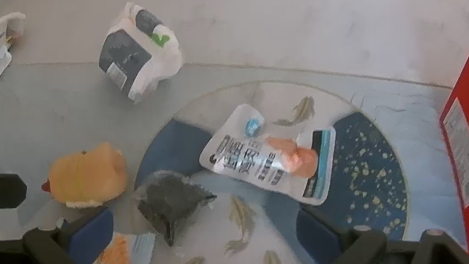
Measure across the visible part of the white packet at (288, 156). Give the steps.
Actual size ≈ 10.8 cm
Opposite edges: (213, 136), (331, 168)
Size in the image = √((331 − 213)² + (168 − 136)²) = 122 px
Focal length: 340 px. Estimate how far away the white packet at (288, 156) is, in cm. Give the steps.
Depth = focal length × actual size ÷ size in the image = 340 × 10.8 ÷ 122 = 30.1 cm
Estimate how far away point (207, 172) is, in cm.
29.6
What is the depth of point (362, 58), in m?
0.363
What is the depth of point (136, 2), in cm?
49.9
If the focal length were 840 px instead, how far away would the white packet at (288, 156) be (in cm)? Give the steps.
Depth = focal length × actual size ÷ size in the image = 840 × 10.8 ÷ 122 = 74.4 cm
